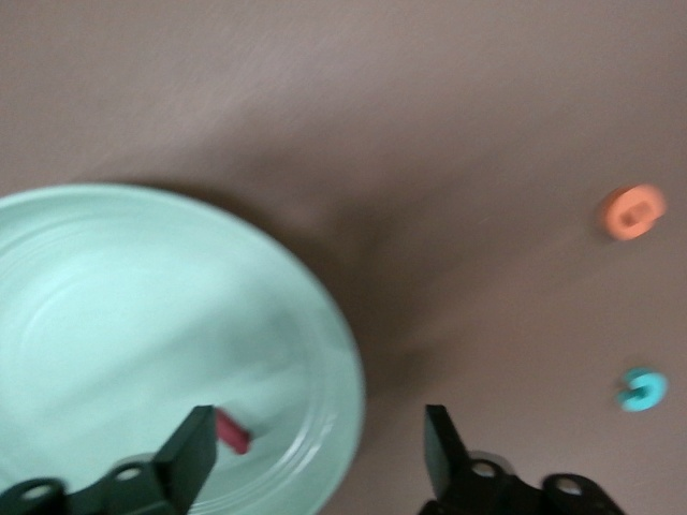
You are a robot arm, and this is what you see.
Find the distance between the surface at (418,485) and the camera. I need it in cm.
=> 24.2 cm.
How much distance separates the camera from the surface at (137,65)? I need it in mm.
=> 162 mm.
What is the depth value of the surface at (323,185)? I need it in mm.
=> 185 mm.
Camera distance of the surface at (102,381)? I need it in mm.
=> 191 mm.
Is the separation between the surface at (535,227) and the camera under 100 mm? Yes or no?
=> No.
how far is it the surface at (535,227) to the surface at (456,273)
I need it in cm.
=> 4.5 cm.
